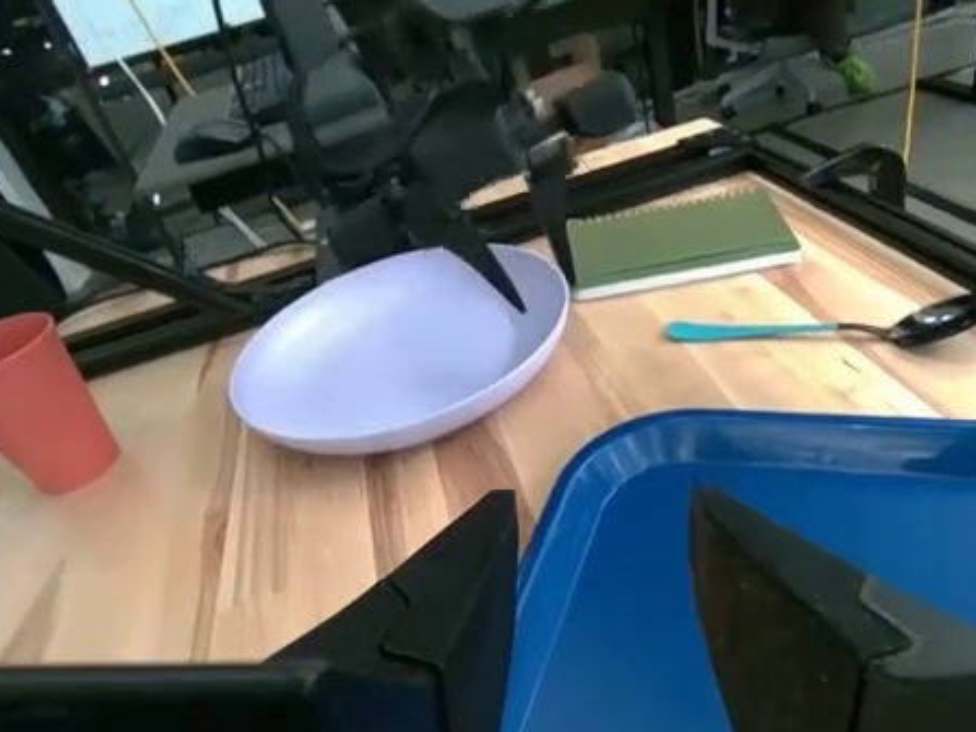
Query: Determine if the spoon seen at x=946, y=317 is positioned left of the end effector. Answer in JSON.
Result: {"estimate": false}
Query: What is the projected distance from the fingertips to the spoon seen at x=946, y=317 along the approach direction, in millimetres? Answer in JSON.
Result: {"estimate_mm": 314}
